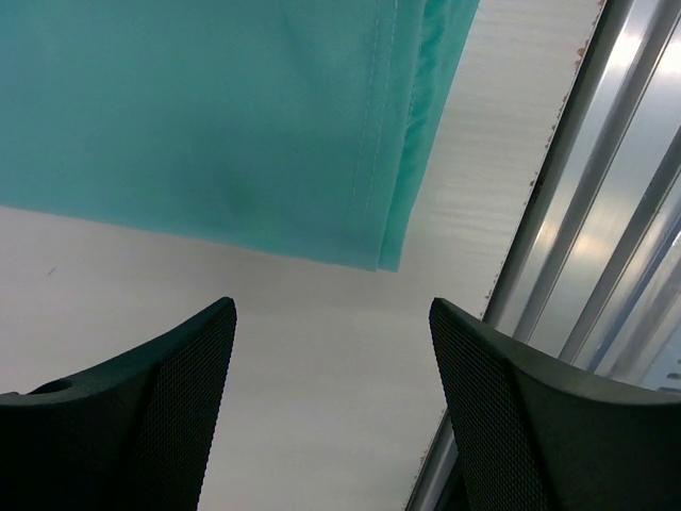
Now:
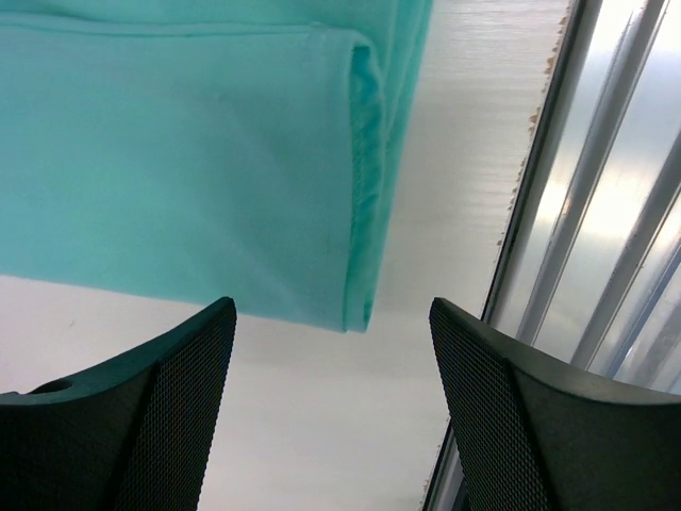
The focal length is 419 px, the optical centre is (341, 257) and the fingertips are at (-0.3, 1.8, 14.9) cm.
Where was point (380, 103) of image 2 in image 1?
[445, 17]
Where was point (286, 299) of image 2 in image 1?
[316, 234]
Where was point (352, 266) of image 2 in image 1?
[396, 193]
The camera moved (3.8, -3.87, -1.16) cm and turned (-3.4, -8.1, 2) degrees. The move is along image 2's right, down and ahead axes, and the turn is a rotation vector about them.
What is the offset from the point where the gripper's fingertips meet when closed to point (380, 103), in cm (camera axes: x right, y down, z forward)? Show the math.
In image 1: (445, 17)
Lens distortion: small
With the camera's turn undone = (445, 17) rotated by (3.4, 8.1, -2) degrees = (506, -35)
Disparity in y = -35 − 103 = -138 px
Pixels from centre = -35 − 257 = -292 px
Depth = (focal length × move down − pixels from centre × move ahead) ÷ disparity = (419 × (-3.87) − (-292) × (-1.16)) ÷ (-138) = (-1621.53 − 338.72) ÷ (-138) = -1960.25 ÷ (-138) = 14.2 cm
Right of the camera = (x − centre x) × depth ÷ focal length = (380 − 341) × 14.2 ÷ 419 = 1.3 cm
Down from the camera = (y − centre y) × depth ÷ focal length = (103 − 257) × 14.2 ÷ 419 = -5.2 cm
From the fingertips = (right, down, depth) − fingertips = (1.3, -5.2, 14.2) − (-0.3, 1.8, 14.9) = (1.6, -7.0, -0.7) cm
Would the fingertips close on that exact spot? no
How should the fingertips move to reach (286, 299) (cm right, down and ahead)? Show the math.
In image 1: (316, 234)
Lens distortion: small
With the camera's turn undone = (316, 234) rotated by (3.4, 8.1, -2) degrees = (374, 209)
Disparity in y = 209 − 299 = -90 px
Pixels from centre = 209 − 257 = -48 px
Depth = (focal length × move down − pixels from centre × move ahead) ÷ disparity = (419 × (-3.87) − (-48) × (-1.16)) ÷ (-90) = (-1621.53 − 55.68) ÷ (-90) = -1677.21 ÷ (-90) = 18.6 cm
Right of the camera = (x − centre x) × depth ÷ focal length = (286 − 341) × 18.6 ÷ 419 = -2.4 cm
Down from the camera = (y − centre y) × depth ÷ focal length = (299 − 257) × 18.6 ÷ 419 = 1.9 cm
From the fingertips = (right, down, depth) − fingertips = (-2.4, 1.9, 18.6) − (-0.3, 1.8, 14.9) = (-2.1, 0.1, 3.7) cm
Would the fingertips close on that exact spot? no
